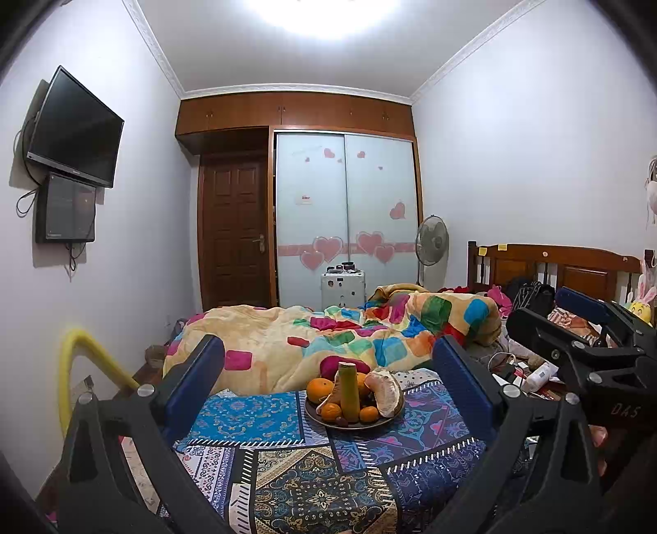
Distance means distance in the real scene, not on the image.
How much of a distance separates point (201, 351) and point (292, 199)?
2332mm

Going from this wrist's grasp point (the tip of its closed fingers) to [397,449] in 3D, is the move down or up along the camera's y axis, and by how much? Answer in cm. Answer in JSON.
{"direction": "down", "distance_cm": 25.7}

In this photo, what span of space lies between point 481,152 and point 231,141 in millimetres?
2462

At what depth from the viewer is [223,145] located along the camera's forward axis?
2.460 meters

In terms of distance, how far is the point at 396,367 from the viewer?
0.754 m

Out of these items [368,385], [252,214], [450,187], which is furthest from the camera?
[252,214]

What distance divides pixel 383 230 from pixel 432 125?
1.210 metres

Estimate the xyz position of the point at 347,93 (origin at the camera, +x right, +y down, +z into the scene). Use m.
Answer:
(0.194, -1.831, 2.236)

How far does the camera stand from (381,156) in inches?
95.05

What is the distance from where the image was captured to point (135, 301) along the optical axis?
1402 millimetres

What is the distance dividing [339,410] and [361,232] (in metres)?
2.141

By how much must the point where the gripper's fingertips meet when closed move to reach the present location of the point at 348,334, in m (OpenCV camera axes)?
(0.077, 0.239, 0.840)

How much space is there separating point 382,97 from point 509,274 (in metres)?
2.224

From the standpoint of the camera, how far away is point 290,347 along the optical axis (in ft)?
2.679

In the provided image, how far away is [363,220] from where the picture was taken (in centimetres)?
243.2

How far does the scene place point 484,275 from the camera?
1647mm

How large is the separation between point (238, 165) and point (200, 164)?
51.0 cm

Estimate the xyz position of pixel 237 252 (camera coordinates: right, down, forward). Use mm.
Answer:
(-1070, -153, 2826)

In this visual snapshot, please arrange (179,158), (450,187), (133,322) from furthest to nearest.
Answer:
(179,158), (450,187), (133,322)

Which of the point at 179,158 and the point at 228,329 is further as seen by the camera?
the point at 179,158

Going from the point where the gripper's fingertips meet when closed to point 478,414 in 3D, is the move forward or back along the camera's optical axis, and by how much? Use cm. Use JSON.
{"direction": "back", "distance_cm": 6.0}

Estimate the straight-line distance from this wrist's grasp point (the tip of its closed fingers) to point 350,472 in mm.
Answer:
299

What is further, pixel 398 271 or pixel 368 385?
pixel 398 271

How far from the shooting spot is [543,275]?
1106mm

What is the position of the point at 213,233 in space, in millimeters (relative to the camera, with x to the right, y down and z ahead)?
(-1371, -369, 2762)

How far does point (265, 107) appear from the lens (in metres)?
2.134

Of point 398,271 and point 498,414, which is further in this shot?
point 398,271
